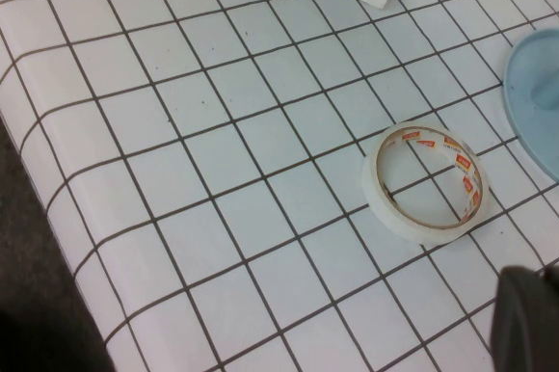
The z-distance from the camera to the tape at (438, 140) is 18.0 inches.
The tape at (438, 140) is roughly 3.6 inches across.
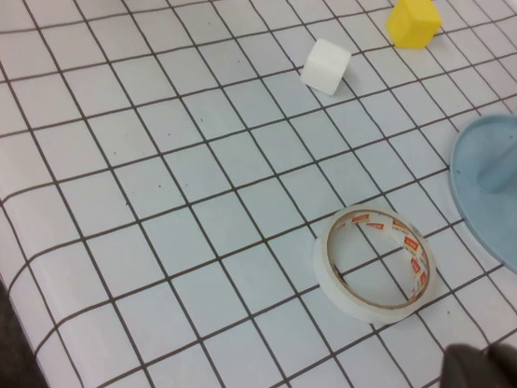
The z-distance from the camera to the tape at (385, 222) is 18.0 inches.
